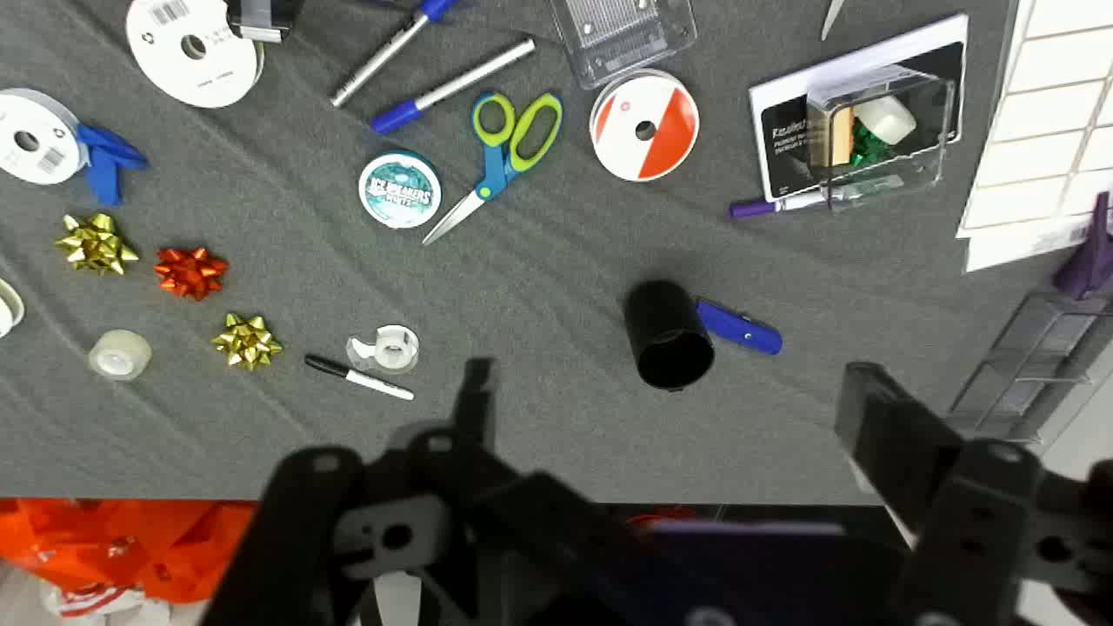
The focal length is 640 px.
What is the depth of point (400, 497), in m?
0.111
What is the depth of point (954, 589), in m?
0.075
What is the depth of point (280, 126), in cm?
59.7
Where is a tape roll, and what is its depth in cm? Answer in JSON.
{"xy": [394, 348], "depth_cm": 75.7}
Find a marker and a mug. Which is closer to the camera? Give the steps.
Marker: pixel (359, 376), depth ≈ 77.7 cm
Mug: pixel (664, 325), depth ≈ 65.9 cm
Depths: 65.9 < 77.7
Answer: mug
